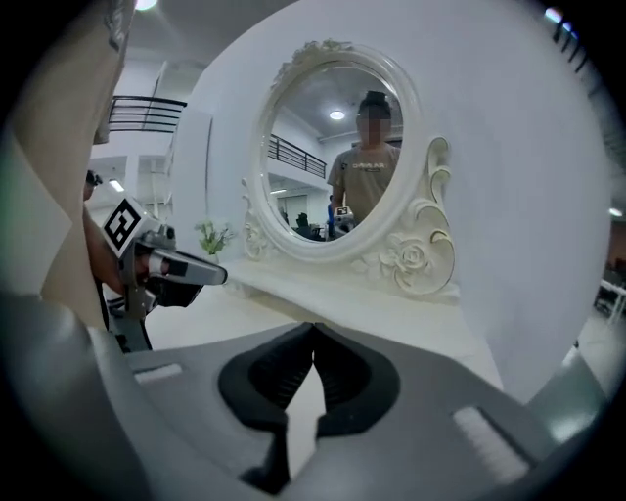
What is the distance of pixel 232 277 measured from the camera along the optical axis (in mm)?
441

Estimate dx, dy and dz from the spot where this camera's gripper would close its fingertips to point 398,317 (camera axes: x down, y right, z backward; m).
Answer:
(0.069, 0.157, -0.123)

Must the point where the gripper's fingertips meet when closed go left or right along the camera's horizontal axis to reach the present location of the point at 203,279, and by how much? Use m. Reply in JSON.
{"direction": "left", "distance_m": 0.142}

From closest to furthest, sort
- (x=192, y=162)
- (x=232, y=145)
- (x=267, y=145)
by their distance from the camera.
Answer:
(x=267, y=145) → (x=232, y=145) → (x=192, y=162)

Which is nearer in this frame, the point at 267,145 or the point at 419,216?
the point at 419,216

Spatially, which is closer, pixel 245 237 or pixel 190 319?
pixel 190 319

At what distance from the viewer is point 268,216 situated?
47.4 cm

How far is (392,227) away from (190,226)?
3.989 ft

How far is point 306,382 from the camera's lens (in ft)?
0.659

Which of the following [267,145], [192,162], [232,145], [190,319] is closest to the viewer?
[190,319]

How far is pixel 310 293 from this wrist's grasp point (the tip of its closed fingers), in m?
0.231

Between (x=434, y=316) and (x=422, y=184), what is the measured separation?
0.248m

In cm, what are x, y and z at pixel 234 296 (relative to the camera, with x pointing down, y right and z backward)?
(16.8, -28.1, -46.8)

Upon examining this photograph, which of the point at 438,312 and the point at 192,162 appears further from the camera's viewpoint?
the point at 192,162

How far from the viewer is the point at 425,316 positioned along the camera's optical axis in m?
0.220

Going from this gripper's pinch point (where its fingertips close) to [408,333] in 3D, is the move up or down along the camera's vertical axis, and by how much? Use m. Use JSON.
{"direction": "down", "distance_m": 0.078}

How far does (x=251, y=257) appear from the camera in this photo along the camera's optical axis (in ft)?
1.857

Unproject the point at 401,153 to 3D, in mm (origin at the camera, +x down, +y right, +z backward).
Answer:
(-191, 173, -238)

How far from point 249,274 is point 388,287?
39.3cm

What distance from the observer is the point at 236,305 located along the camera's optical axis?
420 mm

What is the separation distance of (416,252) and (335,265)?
0.188 metres

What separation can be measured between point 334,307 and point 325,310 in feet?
0.064

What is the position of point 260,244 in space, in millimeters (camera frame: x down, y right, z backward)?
(-19, -196, -523)

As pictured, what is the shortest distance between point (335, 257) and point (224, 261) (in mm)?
530

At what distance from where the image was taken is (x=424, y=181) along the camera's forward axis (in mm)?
224

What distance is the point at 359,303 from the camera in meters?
0.283

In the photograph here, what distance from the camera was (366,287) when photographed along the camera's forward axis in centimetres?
33.7
